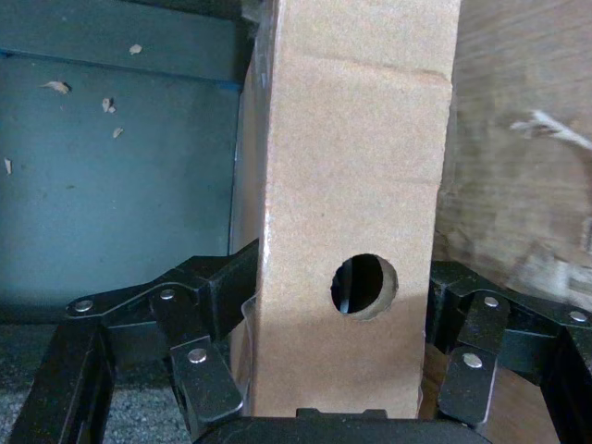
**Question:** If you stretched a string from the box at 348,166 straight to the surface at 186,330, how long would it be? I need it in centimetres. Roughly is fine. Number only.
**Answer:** 6

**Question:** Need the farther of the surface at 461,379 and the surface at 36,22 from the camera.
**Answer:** surface at 36,22

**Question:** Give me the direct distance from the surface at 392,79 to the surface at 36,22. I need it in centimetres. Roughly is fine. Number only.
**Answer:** 24

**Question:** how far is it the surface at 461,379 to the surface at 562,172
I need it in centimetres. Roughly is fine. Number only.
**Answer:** 8

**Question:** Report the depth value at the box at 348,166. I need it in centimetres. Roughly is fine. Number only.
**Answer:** 11

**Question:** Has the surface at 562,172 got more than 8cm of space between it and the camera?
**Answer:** Yep

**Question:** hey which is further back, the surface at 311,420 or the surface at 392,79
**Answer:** surface at 392,79

